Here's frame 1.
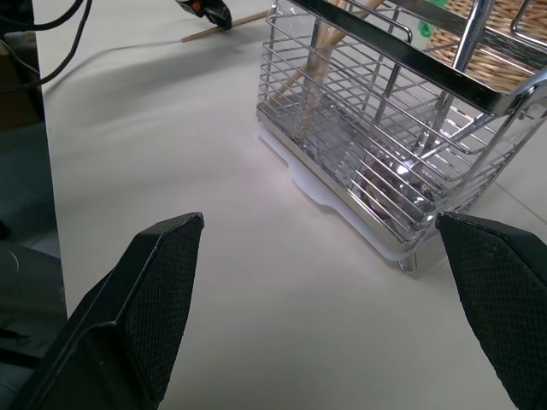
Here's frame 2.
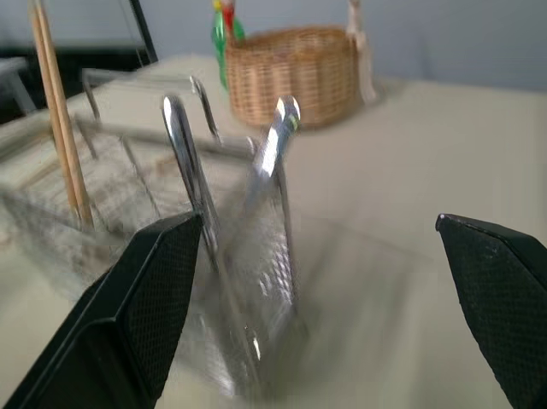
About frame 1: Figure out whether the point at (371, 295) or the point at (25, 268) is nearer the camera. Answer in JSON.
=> {"value": "point at (371, 295)"}
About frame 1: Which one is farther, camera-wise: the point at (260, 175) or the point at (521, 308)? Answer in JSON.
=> {"value": "point at (260, 175)"}
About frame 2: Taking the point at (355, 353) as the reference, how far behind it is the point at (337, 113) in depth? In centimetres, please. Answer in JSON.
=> {"value_cm": 27.0}
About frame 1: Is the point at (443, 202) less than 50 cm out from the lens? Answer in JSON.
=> {"value": true}
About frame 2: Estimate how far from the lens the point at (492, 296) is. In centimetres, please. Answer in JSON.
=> {"value_cm": 7.5}
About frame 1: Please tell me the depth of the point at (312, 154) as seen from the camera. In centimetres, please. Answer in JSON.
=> {"value_cm": 28.5}
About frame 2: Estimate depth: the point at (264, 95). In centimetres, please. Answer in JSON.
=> {"value_cm": 45.6}
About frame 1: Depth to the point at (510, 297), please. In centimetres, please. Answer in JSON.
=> {"value_cm": 6.9}
